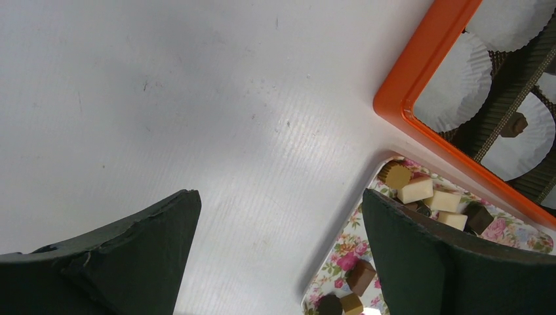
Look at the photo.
<question>Not the pixel distance, the real one: how far is the point at <252, 37> from the point at <354, 209>? Reply in plain English.</question>
<answer>Approximately 8.0 inches.</answer>
<question>Give the depth of the point at <252, 37> relative to the camera. Reply in plain English.</question>
<answer>Close to 9.9 inches.</answer>
<question>The point at <33, 70> to the point at <216, 180>, how far? Reply in plain English.</question>
<answer>About 6.9 inches apart.</answer>
<question>Next, the distance between the point at <299, 188> and the point at <437, 34>. Reply in plain English.</question>
<answer>~7.4 inches</answer>
<question>What's the depth of the point at <299, 188> in this frame? Reply in plain English.</question>
<answer>11.8 inches, roughly.</answer>
<question>Please tell me the depth of the point at <437, 34> as seen from the camera. Reply in plain English.</question>
<answer>Somewhere near 9.6 inches.</answer>
<question>please estimate depth for the point at <354, 209>
Reply in plain English.</question>
<answer>About 12.2 inches from the camera.</answer>
<question>Estimate the distance from the camera to the point at <216, 180>. Reply in plain English.</question>
<answer>That's 11.1 inches.</answer>
